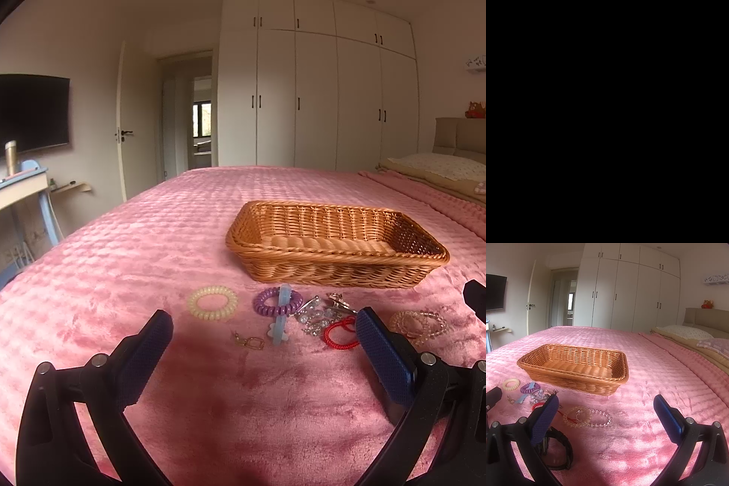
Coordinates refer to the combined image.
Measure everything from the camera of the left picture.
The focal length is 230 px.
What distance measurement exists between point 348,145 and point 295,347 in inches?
87.99

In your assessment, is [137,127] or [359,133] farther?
[137,127]

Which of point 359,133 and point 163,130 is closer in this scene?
point 359,133

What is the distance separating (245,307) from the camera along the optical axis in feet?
0.78

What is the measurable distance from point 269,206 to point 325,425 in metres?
0.34

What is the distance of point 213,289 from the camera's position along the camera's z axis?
0.860 feet

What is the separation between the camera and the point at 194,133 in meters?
4.18

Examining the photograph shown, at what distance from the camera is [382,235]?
0.36 metres

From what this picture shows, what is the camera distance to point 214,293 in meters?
0.26

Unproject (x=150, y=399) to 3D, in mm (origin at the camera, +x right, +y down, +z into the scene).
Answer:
(-75, 118, 137)

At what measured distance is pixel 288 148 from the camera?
1996 millimetres

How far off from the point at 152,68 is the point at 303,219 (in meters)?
3.00

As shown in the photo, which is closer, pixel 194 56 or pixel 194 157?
pixel 194 56

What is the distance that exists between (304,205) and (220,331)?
0.27m

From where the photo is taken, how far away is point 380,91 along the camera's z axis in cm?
161.8

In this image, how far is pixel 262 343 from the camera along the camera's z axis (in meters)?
0.19

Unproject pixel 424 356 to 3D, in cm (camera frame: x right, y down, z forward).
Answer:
(6.3, 4.0, 5.5)
